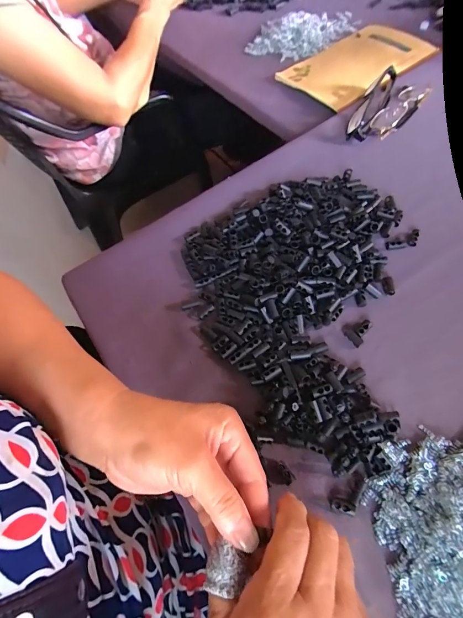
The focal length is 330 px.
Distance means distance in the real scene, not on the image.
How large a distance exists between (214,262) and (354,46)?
0.50 meters

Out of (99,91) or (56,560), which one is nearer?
(56,560)

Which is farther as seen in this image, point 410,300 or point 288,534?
point 410,300

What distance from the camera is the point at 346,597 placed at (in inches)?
6.86

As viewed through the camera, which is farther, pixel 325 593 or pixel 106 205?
pixel 106 205

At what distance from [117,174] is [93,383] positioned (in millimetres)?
662

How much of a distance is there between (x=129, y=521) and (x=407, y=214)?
0.41 m

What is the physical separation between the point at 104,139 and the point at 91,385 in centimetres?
61.9

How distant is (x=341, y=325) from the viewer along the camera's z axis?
32.3 cm

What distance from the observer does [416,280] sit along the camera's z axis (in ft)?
1.12

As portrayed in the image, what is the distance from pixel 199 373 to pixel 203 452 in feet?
0.40

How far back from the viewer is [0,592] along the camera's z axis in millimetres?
154

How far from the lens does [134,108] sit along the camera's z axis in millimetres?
578

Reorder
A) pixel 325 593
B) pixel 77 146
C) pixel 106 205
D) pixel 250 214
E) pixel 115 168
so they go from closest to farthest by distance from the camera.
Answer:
pixel 325 593 < pixel 250 214 < pixel 77 146 < pixel 115 168 < pixel 106 205

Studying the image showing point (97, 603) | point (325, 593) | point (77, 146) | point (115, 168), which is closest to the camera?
point (325, 593)

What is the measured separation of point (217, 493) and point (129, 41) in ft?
2.29

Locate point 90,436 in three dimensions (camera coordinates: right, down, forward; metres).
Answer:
(-0.088, 0.080, 0.207)

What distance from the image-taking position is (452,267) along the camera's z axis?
345mm

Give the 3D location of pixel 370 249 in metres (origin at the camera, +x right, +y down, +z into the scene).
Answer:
(0.145, -0.062, 0.345)

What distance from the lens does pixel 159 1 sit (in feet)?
1.94

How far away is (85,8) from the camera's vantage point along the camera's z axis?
2.375 feet

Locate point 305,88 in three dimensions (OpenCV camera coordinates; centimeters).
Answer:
(11.5, -34.4, 51.6)

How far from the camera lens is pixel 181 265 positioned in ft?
1.20
